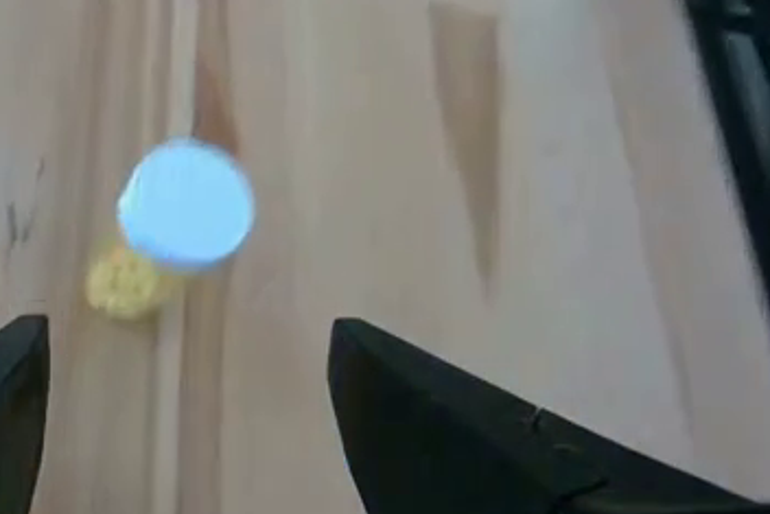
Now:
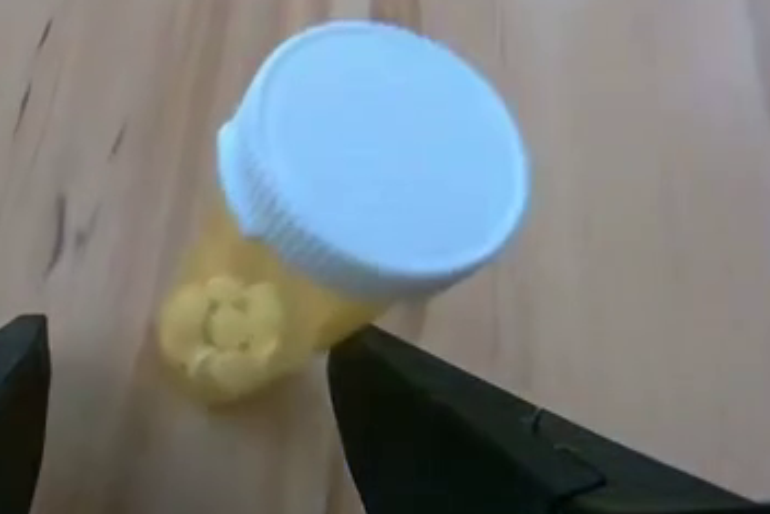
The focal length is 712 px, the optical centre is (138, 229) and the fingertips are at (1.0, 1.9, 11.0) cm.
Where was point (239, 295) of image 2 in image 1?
[131, 261]
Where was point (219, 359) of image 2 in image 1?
[123, 298]
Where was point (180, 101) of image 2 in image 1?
[80, 134]
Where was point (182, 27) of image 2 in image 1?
[75, 80]
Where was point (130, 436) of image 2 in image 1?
[71, 350]
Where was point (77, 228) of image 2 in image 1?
[23, 225]
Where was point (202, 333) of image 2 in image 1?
[111, 285]
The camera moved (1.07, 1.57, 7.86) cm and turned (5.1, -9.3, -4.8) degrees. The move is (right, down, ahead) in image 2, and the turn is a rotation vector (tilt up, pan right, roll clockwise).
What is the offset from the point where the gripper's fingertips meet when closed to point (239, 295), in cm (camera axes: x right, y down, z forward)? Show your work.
Same point in image 1: (131, 261)
Lens distortion: small
Corrected for the turn = (131, 261) rotated by (-5.1, 9.3, 4.8) degrees = (242, 330)
Parallax in y = 330 − 295 = 35 px
Pixels from centre = 330 − 229 = 101 px
Depth = (focal length × move down − pixels from centre × move ahead) / parallax = (712 × 1.57 − 101 × 7.86) / 35 = (1117.84 − 793.86) / 35 = 323.98 / 35 = 9.3 cm
Right of the camera = (x − centre x) × depth / focal length = (239 − 138) × 9.3 / 712 = 1.3 cm
Down from the camera = (y − centre y) × depth / focal length = (295 − 229) × 9.3 / 712 = 0.9 cm
Offset = (right, down, depth) − fingertips = (1.3, 0.9, 9.3) − (1.0, 1.9, 11.0) = (0.3, -1.0, -1.7) cm
If I closed now, would that point be between the fingertips? maybe
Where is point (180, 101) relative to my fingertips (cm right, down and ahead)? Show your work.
Same point in image 1: (80, 134)
Lens distortion: small
Corrected for the turn = (80, 134) rotated by (-5.1, 9.3, 4.8) degrees = (201, 198)
Parallax in y = 198 − 101 = 97 px
Pixels from centre = 198 − 229 = -31 px
Depth = (focal length × move down − pixels from centre × move ahead) / parallax = (712 × 1.57 − (-31) × 7.86) / 97 = (1117.84 − (-243.66)) / 97 = 1361.5 / 97 = 14.0 cm
Right of the camera = (x − centre x) × depth / focal length = (180 − 138) × 14.0 / 712 = 0.8 cm
Down from the camera = (y − centre y) × depth / focal length = (101 − 229) × 14.0 / 712 = -2.5 cm
Offset = (right, down, depth) − fingertips = (0.8, -2.5, 14.0) − (1.0, 1.9, 11.0) = (-0.2, -4.4, 3.0) cm
If I closed now, would that point be between the fingertips? no
